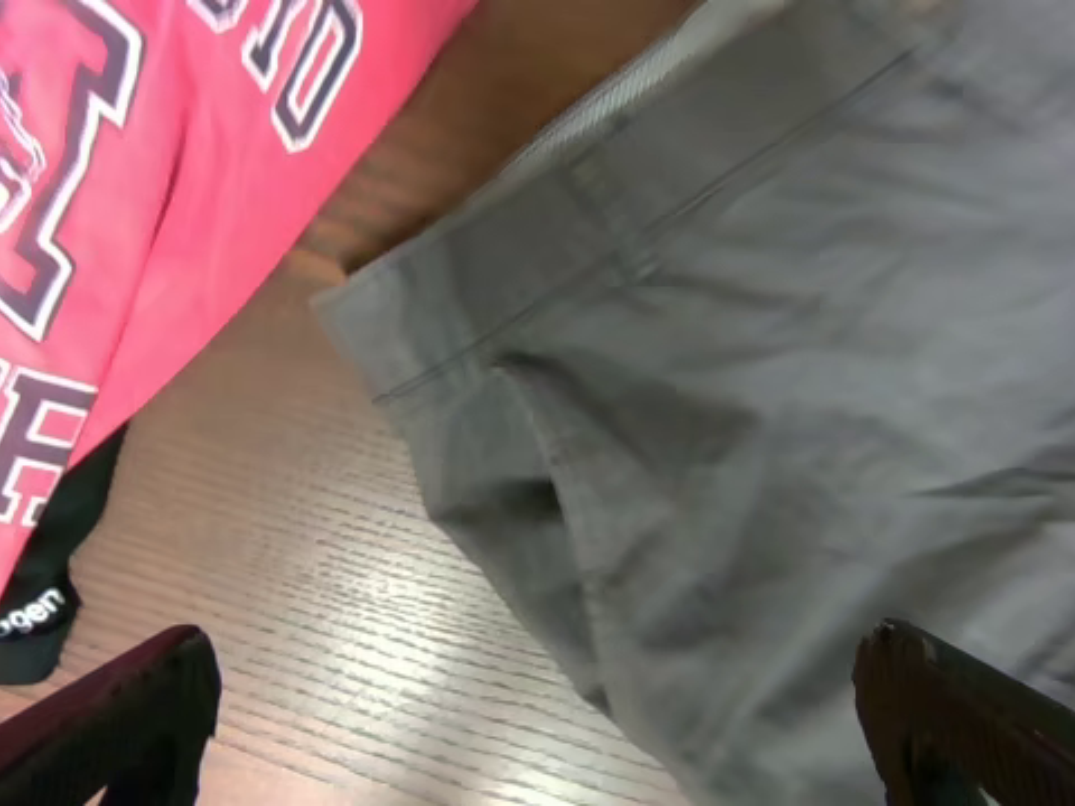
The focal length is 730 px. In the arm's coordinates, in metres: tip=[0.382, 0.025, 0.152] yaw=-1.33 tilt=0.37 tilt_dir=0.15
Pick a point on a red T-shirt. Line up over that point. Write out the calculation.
Red T-shirt: pixel (19, 247)
Going straight down, the gripper lands at: (519, 462)
Error right in the picture ≈ -0.162 m
Error up in the picture ≈ 0.071 m
Picture right, in the arm's axes = (cos(yaw), sin(yaw)) = (cos(-1.33), sin(-1.33)) = (0.238, -0.971)
Picture up, in the arm's axes = (-sin(yaw), cos(yaw)) = (0.971, 0.238)
Move = error right · picture right + error up · picture up = -0.162 · (0.238, -0.971) + 0.071 · (0.971, 0.238) = (0.030, 0.174) m
Target = tip + move = (0.382, 0.025) + (0.030, 0.174) = (0.412, 0.199) m
Length of the move = √(0.030² + 0.174²) = 0.177 m
Already lined up (within 0.02 m)? 0.177 ≥ 0.02, so no
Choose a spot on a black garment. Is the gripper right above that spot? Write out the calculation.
Black garment: pixel (41, 605)
Going straight down, the gripper lands at: (519, 462)
Error right in the picture ≈ -0.166 m
Error up in the picture ≈ -0.051 m
Picture right, in the arm's axes = (cos(yaw), sin(yaw)) = (cos(-1.33), sin(-1.33)) = (0.238, -0.971)
Picture up, in the arm's axes = (-sin(yaw), cos(yaw)) = (0.971, 0.238)
Move = error right · picture right + error up · picture up = -0.166 · (0.238, -0.971) + (-0.051) · (0.971, 0.238) = (-0.089, 0.149) m
Target = tip + move = (0.382, 0.025) + (-0.089, 0.149) = (0.293, 0.174) m
Length of the move = √((-0.089)² + 0.149²) = 0.174 m
Lined up (within 0.02 m)? 0.174 ≥ 0.02, so no
